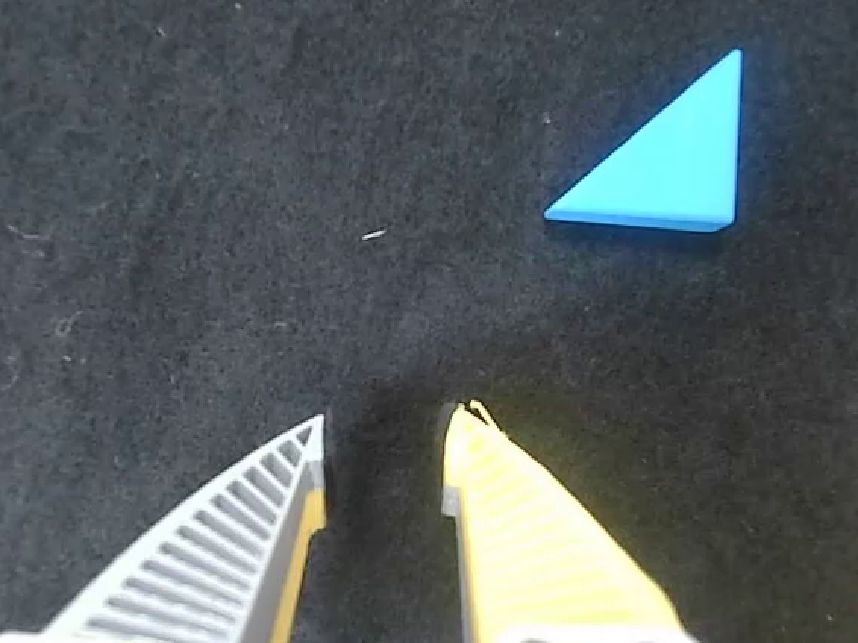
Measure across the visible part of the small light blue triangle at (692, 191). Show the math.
Real size ≈ 2.4 cm
Edges: (639, 129), (724, 228)
Apparent size = √((724 − 639)² + (228 − 129)²) = 130 px
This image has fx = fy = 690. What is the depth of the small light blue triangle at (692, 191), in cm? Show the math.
Distance from the camera = focal length × real size ÷ apparent size = 690 × 2.4 ÷ 130 = 12.7 cm
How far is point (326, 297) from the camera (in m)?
0.134
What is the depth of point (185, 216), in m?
0.133
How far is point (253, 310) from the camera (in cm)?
13.3
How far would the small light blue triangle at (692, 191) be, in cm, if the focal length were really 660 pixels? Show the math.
Distance from the camera = focal length × real size ÷ apparent size = 660 × 2.4 ÷ 130 = 12.2 cm
